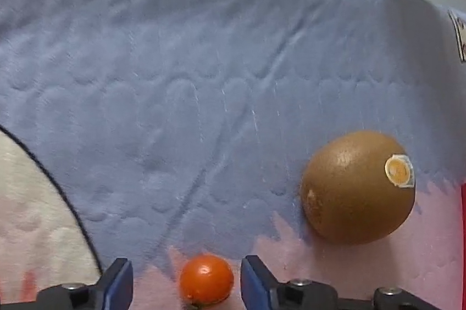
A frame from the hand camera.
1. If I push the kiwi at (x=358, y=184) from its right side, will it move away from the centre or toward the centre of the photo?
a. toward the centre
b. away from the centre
a
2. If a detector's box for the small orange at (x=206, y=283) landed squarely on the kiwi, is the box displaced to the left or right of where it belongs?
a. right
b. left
a
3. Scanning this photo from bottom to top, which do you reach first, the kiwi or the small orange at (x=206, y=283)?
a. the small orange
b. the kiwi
a
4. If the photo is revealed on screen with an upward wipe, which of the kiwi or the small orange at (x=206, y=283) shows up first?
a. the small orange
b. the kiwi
a
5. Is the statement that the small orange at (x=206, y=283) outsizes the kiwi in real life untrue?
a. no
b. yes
b
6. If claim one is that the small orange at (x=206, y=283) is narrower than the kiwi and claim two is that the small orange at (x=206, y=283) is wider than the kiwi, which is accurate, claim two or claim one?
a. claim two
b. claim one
b
